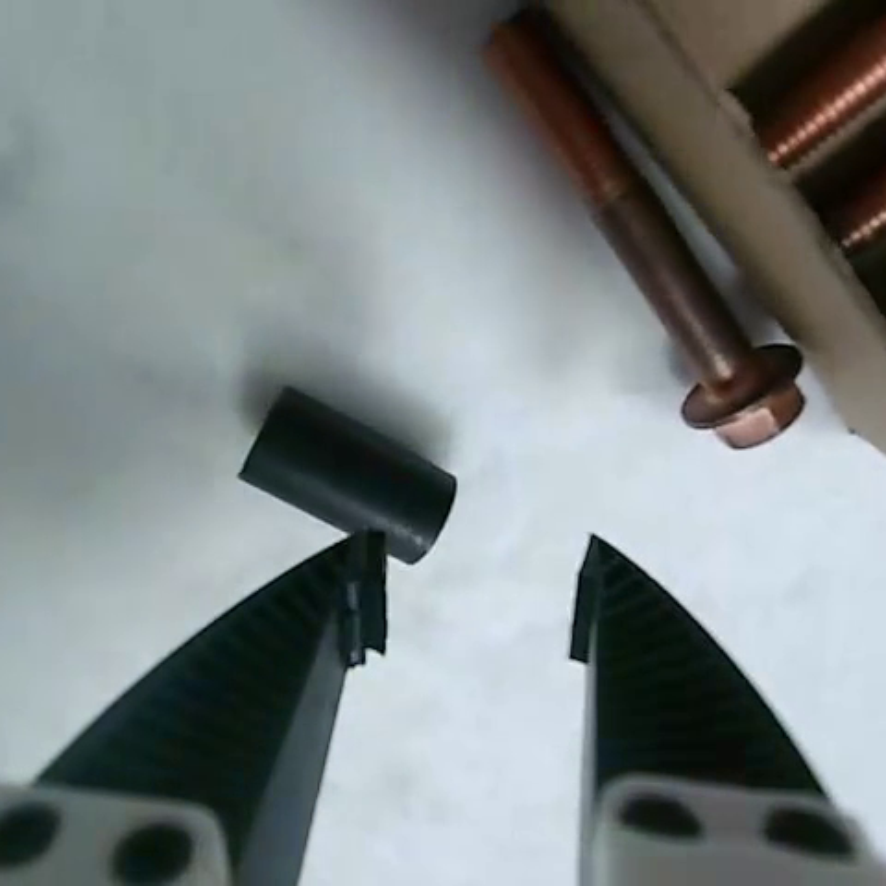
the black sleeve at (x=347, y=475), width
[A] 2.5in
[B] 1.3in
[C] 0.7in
C
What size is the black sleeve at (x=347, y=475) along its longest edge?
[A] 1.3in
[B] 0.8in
A
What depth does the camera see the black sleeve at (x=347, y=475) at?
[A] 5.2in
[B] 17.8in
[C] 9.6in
A
